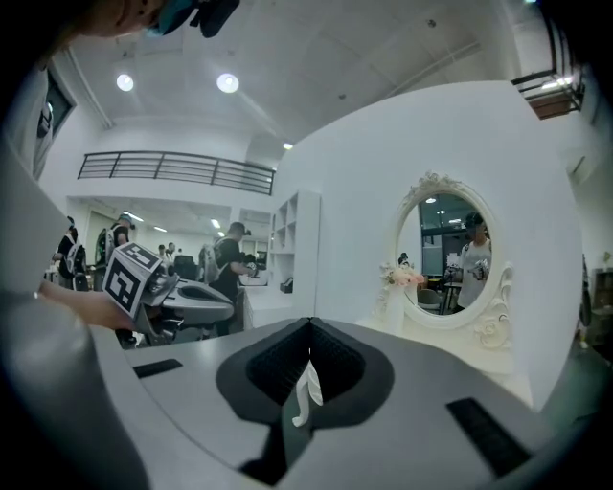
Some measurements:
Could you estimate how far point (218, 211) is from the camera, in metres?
Point (218, 211) sits about 3.306 metres away.

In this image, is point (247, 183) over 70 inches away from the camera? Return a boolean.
True

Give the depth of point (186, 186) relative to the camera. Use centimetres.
It's roughly 267.4 centimetres from the lens.

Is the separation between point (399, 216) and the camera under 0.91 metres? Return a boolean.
True

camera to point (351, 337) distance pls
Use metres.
It's about 0.074 metres away.

